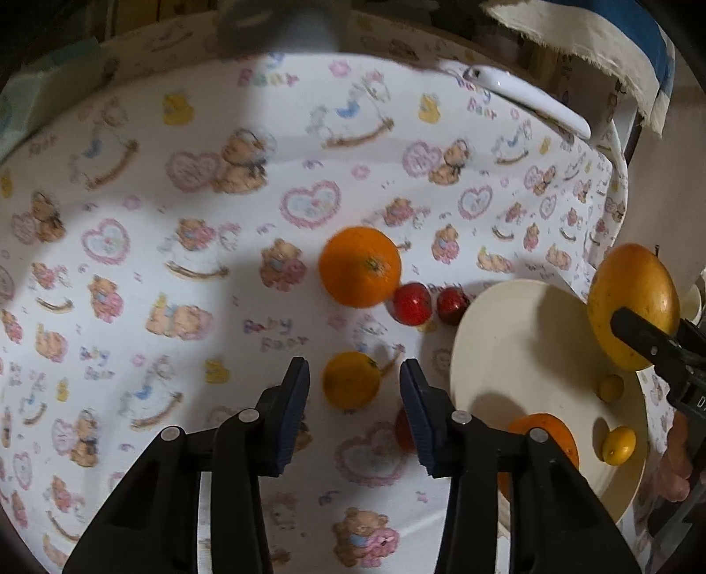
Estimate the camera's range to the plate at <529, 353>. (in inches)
6.1
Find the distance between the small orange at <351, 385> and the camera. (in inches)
4.7
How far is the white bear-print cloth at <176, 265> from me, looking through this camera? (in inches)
5.6
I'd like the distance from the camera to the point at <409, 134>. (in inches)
5.3
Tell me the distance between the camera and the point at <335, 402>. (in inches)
4.8
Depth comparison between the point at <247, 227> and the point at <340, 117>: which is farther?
point at <247, 227>
